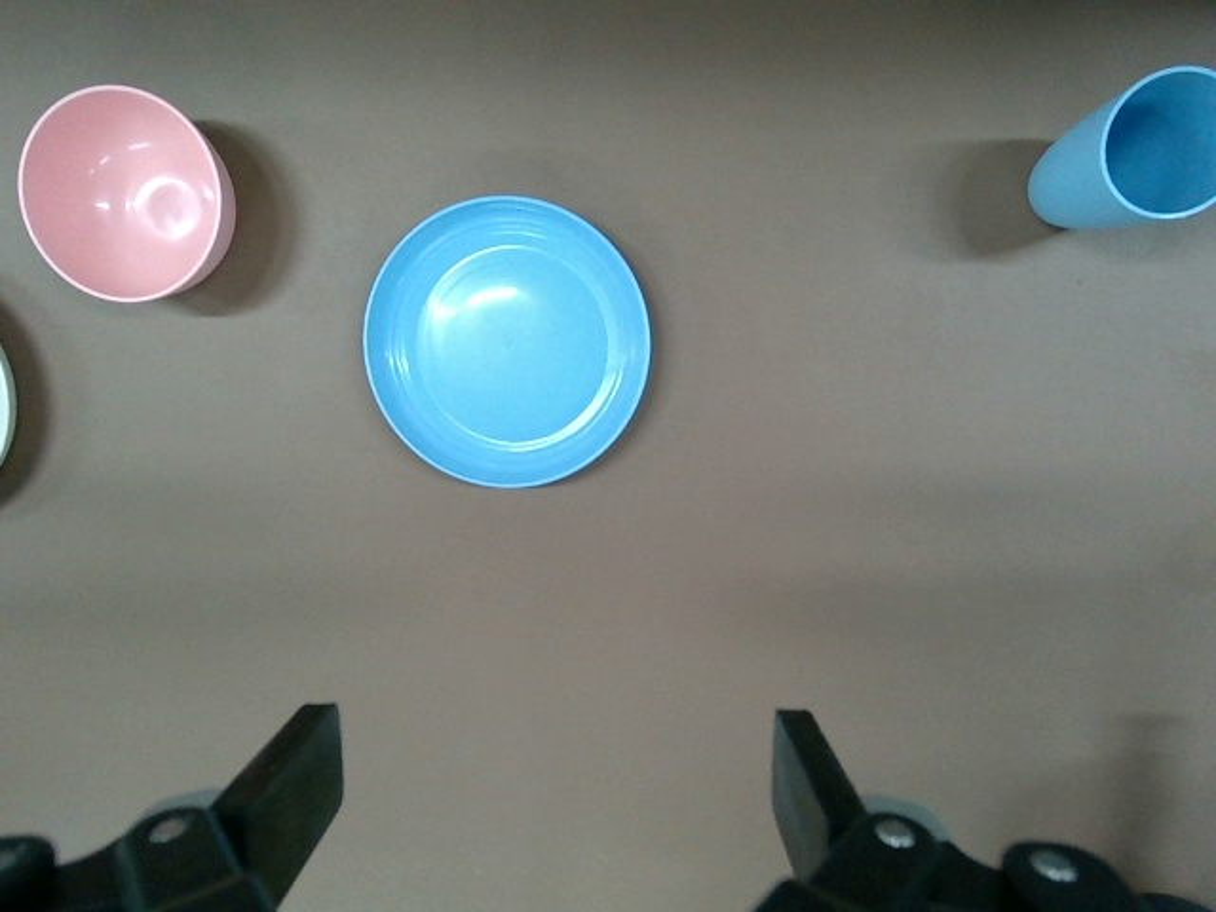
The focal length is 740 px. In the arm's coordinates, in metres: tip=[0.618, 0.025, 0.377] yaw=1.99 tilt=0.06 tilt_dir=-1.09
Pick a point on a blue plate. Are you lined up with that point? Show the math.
Blue plate: at (504, 331)
Spot straight below the gripper: (623, 479)
Gap right in the image ≈ -0.083 m
Gap up in the image ≈ 0.107 m
Image right, in the arm's axes = (cos(yaw), sin(yaw)) = (cos(1.99), sin(1.99)) = (-0.407, 0.913)
Image up, in the arm's axes = (-sin(yaw), cos(yaw)) = (-0.913, -0.407)
Move = gap right × image right + gap up × image up = -0.083 × (-0.407, 0.913) + 0.107 × (-0.913, -0.407) = (-0.064, -0.119) m
Target = tip + move = (0.618, 0.025) + (-0.064, -0.119) = (0.554, -0.094) m
Length of the move = √((-0.064)² + (-0.119)²) = 0.135 m
Lined up (within 0.02 m)? 0.135 ≥ 0.02, so no
